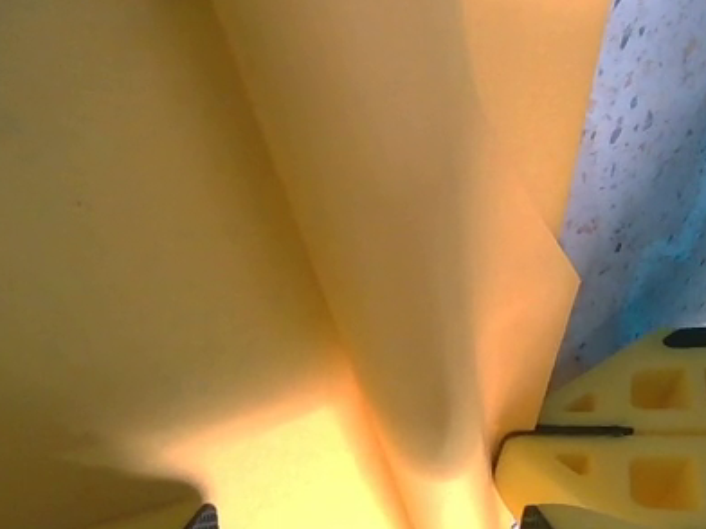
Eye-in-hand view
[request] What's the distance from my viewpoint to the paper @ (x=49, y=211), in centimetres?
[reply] That's 6.1 centimetres.
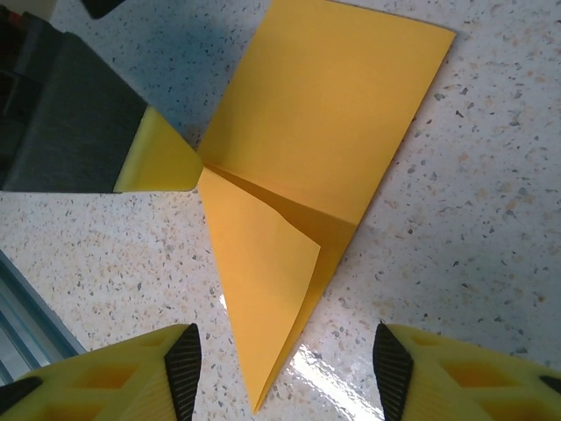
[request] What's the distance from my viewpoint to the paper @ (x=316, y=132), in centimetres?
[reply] That's 17.3 centimetres.
